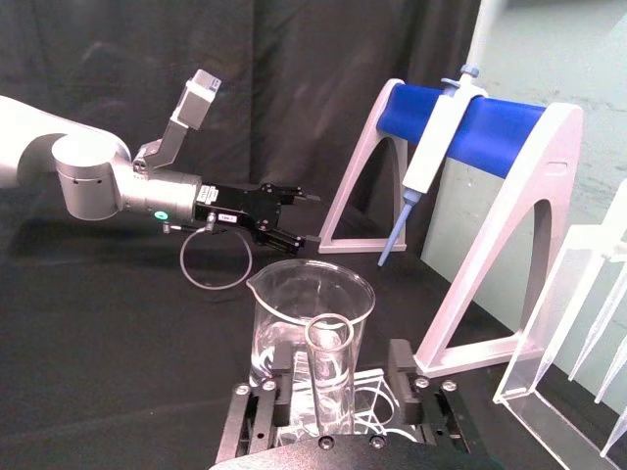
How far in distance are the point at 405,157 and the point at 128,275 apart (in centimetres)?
43.3

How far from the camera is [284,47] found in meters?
0.799

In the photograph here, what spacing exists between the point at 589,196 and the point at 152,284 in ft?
2.373

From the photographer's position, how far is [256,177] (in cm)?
91.3

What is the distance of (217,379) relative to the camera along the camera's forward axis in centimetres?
35.7

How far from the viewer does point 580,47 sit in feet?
2.211

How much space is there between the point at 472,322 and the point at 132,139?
0.713m

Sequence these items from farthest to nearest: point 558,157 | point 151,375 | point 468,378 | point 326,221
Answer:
point 326,221 → point 468,378 → point 151,375 → point 558,157

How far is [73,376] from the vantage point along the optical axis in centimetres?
33.7

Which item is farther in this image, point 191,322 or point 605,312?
point 191,322

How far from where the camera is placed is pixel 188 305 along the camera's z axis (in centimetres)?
45.1

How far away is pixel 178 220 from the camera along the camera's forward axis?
17.68 inches

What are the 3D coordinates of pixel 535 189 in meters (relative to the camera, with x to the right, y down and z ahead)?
(0.193, -0.040, 0.333)

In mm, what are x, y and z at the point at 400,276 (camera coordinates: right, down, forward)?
(136, 64, 601)

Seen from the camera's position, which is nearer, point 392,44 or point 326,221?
point 326,221

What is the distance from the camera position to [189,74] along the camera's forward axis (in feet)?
2.491

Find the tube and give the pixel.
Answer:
(331, 376)

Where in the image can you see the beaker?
(278, 328)

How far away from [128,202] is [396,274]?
1.282 ft
